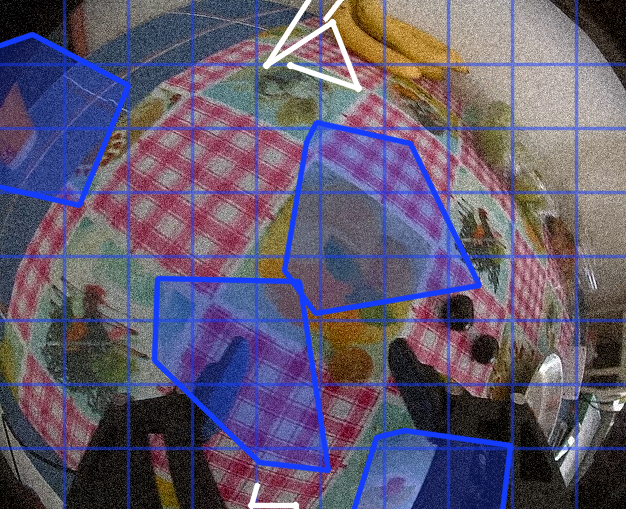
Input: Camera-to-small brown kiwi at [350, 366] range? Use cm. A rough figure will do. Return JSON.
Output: {"value_cm": 12}
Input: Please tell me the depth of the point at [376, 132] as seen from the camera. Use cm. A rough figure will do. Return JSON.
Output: {"value_cm": 18}
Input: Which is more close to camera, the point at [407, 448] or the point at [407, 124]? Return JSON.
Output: {"value": "point at [407, 448]"}
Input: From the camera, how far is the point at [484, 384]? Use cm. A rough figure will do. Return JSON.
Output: {"value_cm": 17}
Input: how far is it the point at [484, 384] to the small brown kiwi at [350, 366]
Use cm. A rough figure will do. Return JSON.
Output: {"value_cm": 17}
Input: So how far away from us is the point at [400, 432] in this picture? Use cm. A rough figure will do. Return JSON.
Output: {"value_cm": 14}
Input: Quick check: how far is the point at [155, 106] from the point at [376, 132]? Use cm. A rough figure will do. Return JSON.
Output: {"value_cm": 20}
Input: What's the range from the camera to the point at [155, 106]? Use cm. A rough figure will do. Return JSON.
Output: {"value_cm": 13}
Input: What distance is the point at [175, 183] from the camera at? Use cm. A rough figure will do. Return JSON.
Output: {"value_cm": 13}
